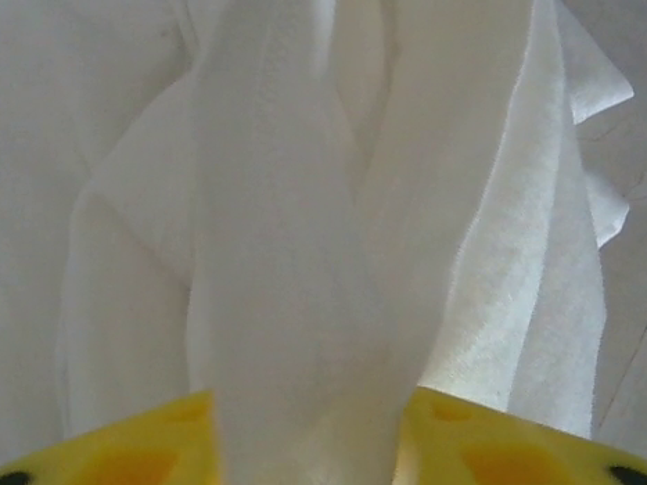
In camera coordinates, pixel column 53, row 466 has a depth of 6.7 centimeters.
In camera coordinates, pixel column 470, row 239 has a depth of 10.6 centimeters.
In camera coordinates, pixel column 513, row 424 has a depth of 7.7 centimeters.
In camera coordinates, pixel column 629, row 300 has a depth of 22.5 centimeters.
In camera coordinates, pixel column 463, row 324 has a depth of 10.4 centimeters.
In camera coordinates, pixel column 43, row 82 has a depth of 18.3 centimeters.
